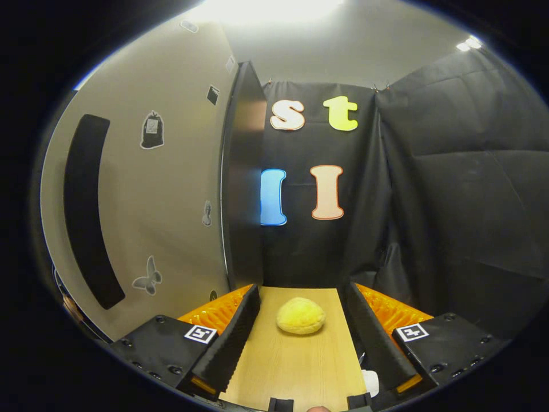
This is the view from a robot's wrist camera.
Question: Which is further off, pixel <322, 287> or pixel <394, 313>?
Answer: pixel <322, 287>

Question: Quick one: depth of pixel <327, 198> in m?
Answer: 0.863

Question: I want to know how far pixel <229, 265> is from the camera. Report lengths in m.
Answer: 0.376

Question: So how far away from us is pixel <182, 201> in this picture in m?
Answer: 0.245

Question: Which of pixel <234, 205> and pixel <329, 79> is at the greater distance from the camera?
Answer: pixel <329, 79>

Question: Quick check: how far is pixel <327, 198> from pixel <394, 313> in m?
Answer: 0.819

